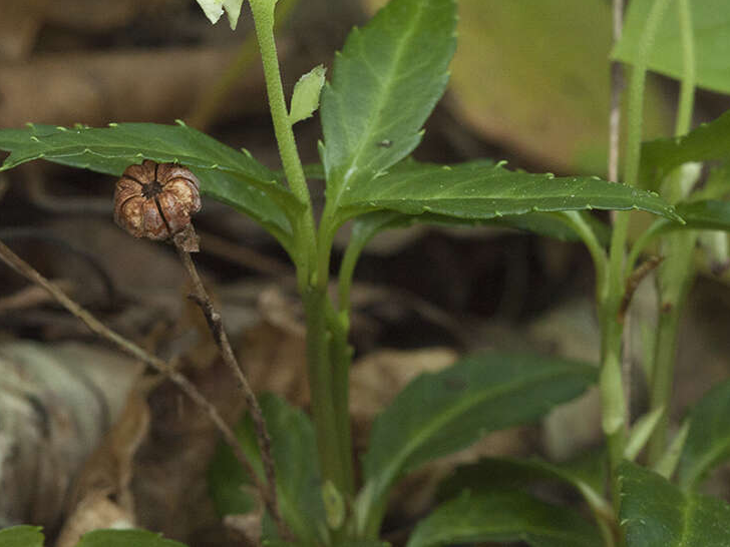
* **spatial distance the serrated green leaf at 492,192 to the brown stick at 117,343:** 0.03 metres.
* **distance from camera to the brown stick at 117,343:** 0.12 metres.
